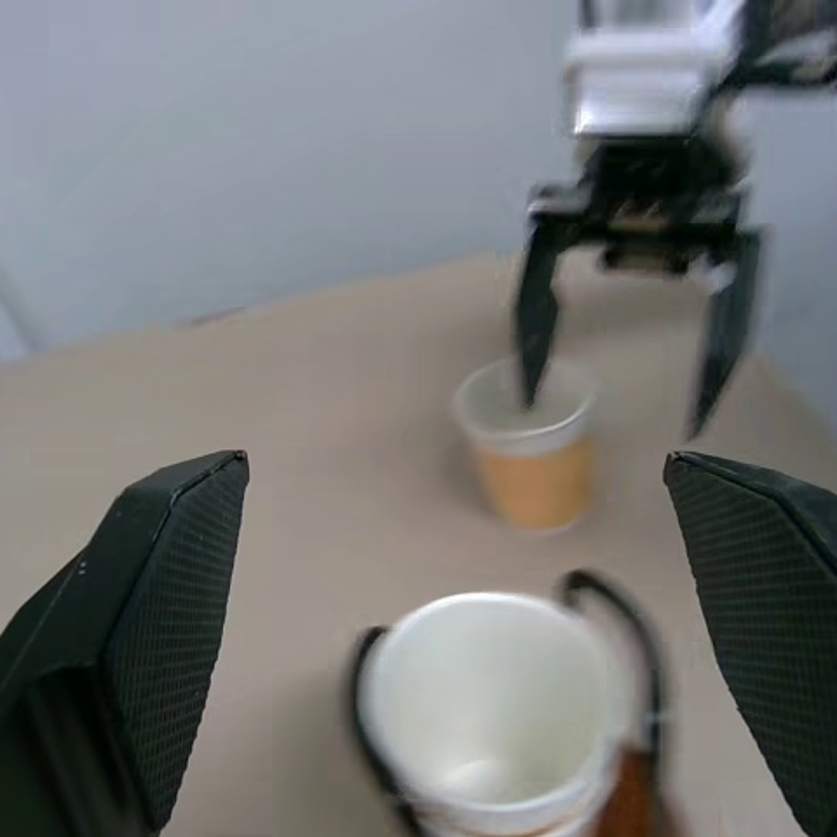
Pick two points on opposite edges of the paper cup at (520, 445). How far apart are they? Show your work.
Physical size ≈ 6.2 cm
Endpoints: (471, 445), (592, 445)
Size in the image = 592 − 471 = 121 px
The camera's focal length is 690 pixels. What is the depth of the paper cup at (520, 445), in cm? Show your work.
Depth = focal length × physical size ÷ size in the image = 690 × 6.2 ÷ 121 = 35.4 cm
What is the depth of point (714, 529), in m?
0.091
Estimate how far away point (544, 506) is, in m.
0.372
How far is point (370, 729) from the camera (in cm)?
20.8
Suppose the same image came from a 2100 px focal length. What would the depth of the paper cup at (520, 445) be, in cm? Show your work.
Depth = focal length × physical size ÷ size in the image = 2100 × 6.2 ÷ 121 = 107.6 cm
